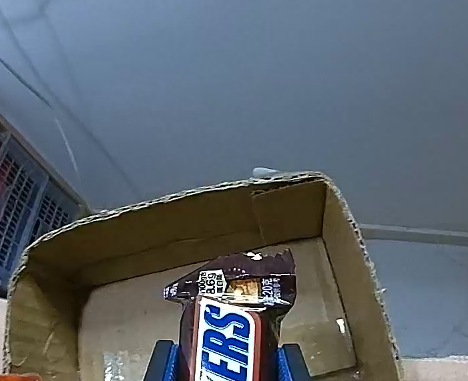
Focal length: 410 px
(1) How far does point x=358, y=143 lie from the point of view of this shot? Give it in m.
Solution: 0.650 meters.
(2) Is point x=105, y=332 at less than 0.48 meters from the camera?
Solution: Yes.
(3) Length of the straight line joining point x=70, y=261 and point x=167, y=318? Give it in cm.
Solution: 6.3 centimeters.
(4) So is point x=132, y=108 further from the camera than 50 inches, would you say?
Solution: No.
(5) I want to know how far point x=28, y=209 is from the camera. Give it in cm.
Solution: 80.1 centimeters.
